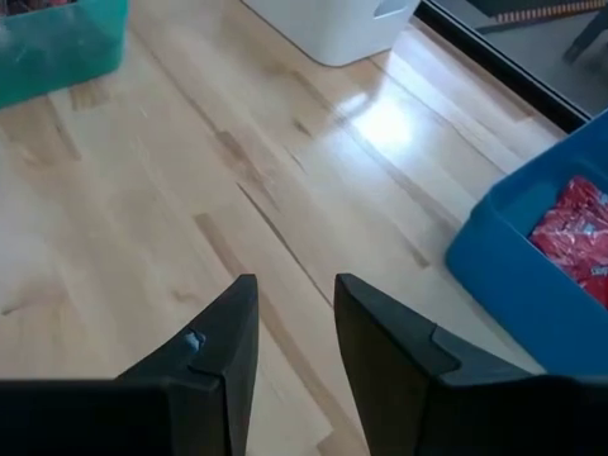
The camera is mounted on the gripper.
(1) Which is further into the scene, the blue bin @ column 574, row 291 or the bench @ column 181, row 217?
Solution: I think the bench.
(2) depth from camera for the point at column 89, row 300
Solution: The camera is 8.7 inches from the point at column 89, row 300.
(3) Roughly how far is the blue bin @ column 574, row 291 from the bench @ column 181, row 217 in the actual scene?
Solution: Close to 9.2 inches.
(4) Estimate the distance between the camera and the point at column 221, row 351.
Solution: Roughly 2.5 inches from the viewpoint.
